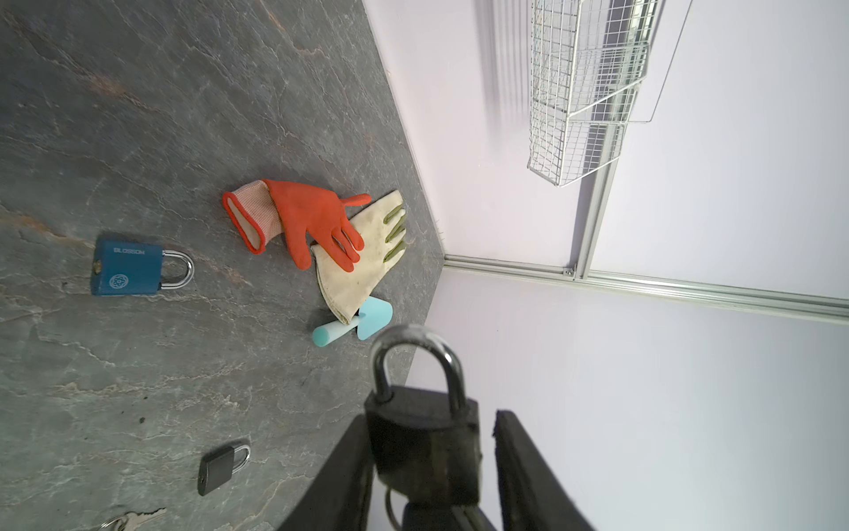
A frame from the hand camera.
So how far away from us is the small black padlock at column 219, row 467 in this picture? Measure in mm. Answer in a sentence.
The z-distance from the camera to the small black padlock at column 219, row 467 is 305 millimetres.
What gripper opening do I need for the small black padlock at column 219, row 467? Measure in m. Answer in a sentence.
A grasp on the small black padlock at column 219, row 467 requires a jaw opening of about 0.035 metres.
